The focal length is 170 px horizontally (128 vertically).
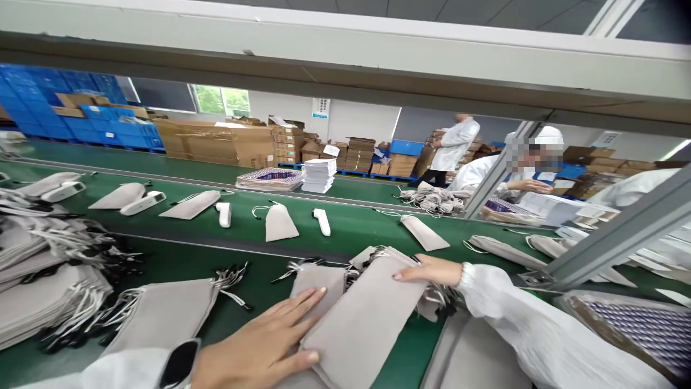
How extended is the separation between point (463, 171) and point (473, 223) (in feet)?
1.73

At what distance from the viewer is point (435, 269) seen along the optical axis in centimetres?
23.8

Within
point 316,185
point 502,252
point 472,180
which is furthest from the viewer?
point 472,180

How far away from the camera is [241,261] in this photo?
35.0 centimetres

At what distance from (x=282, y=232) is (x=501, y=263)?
59.6 cm

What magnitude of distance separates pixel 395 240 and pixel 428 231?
0.360 feet

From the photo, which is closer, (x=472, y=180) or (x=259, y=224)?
(x=259, y=224)

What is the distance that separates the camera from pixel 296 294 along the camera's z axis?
28.0cm

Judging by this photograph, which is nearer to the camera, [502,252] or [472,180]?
[502,252]

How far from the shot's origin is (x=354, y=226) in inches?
20.93

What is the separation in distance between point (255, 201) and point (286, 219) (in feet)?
0.76

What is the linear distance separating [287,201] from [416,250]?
1.676 ft

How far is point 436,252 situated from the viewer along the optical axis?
47.8 cm

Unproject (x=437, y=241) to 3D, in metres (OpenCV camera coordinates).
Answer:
(0.249, 0.172, 0.479)

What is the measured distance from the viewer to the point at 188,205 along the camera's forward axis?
0.51 metres

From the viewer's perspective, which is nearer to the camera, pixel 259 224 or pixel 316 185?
pixel 259 224

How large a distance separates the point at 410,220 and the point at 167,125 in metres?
1.50

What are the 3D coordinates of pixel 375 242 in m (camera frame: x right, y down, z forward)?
(0.072, 0.175, 0.476)

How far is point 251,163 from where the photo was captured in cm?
118.4

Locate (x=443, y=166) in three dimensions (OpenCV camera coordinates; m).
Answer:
(1.320, -0.552, 2.372)

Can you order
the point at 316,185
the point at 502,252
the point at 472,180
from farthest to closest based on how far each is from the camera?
the point at 472,180, the point at 316,185, the point at 502,252

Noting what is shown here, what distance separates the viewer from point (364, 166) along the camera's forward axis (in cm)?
339.6

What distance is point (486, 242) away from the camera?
0.48 meters
